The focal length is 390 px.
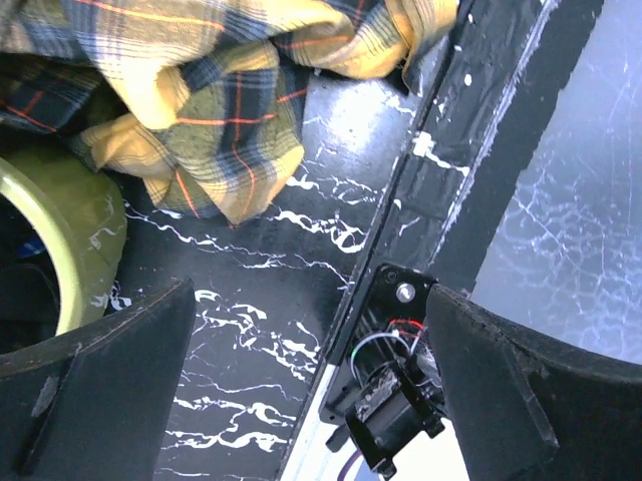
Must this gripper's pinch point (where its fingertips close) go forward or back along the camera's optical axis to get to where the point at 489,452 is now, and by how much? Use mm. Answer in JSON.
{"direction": "back", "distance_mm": 54}

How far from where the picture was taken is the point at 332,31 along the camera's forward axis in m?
0.256

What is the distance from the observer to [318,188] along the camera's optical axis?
1.211 ft

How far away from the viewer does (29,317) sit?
240mm

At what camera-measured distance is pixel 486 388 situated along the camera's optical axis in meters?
0.097

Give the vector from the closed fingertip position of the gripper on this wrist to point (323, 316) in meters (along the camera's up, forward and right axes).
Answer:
(-0.057, 0.260, 0.012)

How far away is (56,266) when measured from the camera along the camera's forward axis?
19.1 centimetres

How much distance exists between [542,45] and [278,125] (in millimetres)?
259

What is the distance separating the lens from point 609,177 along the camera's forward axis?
41.0cm

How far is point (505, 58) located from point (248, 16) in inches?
10.49

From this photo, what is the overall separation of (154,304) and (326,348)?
0.324 meters

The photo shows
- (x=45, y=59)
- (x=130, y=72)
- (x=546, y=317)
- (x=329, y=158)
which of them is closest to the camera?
(x=130, y=72)

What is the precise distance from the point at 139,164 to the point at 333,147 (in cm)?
16.7

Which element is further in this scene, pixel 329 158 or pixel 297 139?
pixel 329 158

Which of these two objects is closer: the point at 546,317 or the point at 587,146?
the point at 587,146

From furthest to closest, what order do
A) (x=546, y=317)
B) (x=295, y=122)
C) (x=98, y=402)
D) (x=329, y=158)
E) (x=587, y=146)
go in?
(x=546, y=317) > (x=587, y=146) > (x=329, y=158) > (x=295, y=122) > (x=98, y=402)

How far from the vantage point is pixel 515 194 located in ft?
1.306

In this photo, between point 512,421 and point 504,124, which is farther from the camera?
point 504,124

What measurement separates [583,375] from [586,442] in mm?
10

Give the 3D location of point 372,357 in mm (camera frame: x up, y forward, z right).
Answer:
(-109, 376, 56)

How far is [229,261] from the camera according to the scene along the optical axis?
0.378 m

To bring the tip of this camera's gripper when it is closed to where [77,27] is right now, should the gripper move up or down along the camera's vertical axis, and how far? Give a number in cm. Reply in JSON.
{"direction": "up", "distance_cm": 11.4}

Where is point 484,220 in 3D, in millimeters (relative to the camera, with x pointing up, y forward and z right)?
(23, 401, 174)

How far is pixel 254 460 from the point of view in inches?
17.82

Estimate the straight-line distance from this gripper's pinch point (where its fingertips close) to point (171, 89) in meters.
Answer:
0.126

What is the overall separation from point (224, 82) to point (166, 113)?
5.8cm

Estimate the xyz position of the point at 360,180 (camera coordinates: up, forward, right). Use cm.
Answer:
(5.9, 37.2, 4.4)
